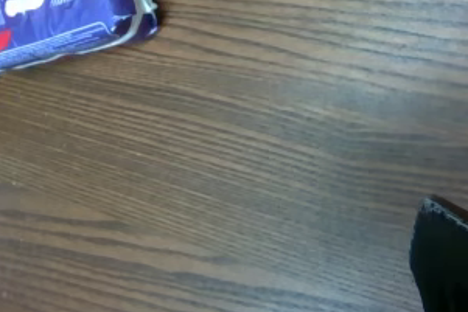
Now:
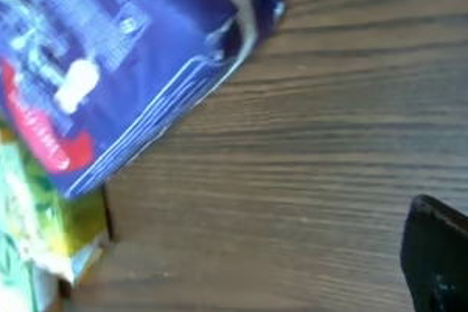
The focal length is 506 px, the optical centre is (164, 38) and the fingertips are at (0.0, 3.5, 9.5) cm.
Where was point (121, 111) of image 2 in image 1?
[42, 29]
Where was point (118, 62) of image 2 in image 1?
[59, 3]
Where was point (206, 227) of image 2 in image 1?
[65, 148]
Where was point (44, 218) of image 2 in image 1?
out of view
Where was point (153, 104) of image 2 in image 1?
[62, 35]
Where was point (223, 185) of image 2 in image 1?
[94, 118]
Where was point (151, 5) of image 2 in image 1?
out of view
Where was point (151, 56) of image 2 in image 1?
[79, 10]
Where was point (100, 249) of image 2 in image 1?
out of view
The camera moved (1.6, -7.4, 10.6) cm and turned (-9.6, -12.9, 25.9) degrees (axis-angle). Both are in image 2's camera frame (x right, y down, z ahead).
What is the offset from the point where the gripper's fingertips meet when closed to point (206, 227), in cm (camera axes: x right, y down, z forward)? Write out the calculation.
Same point in image 1: (65, 148)
Lens distortion: small
Without the rotation = (65, 148) rotated by (9.6, 12.9, -25.9) degrees = (215, 69)
Shift in y = 69 − 227 = -158 px
Pixels from centre = 69 − 38 = 31 px
Depth = (focal length × move down − pixels from centre × move ahead) ÷ shift = (506 × (-7.4) − 31 × 10.6) ÷ (-158) = (-3744.4 − 328.6) ÷ (-158) = -4073 ÷ (-158) = 25.8 cm
Right of the camera = (x − centre x) × depth ÷ focal length = (206 − 164) × 25.8 ÷ 506 = 2.1 cm
Down from the camera = (y − centre y) × depth ÷ focal length = (227 − 38) × 25.8 ÷ 506 = 9.6 cm
From the fingertips = (right, down, depth) − fingertips = (2.1, 9.6, 25.8) − (0.0, 3.5, 9.5) = (2.1, 6.1, 16.3) cm
Between the fingers? no
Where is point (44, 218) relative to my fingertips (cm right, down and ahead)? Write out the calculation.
Same point in image 1: out of view, so can't triangulate
Estimated depth ≈ 27.6 cm
Right of the camera = (x − centre x) × depth ÷ focal length = (44 − 164) × 27.6 ÷ 506 = -6.5 cm
Down from the camera = (y − centre y) × depth ÷ focal length = (218 − 38) × 27.6 ÷ 506 = 9.8 cm
From the fingertips = (right, down, depth) − fingertips = (-6.5, 9.8, 27.6) − (0.0, 3.5, 9.5) = (-6.5, 6.3, 18.1) cm
Between the fingers? no
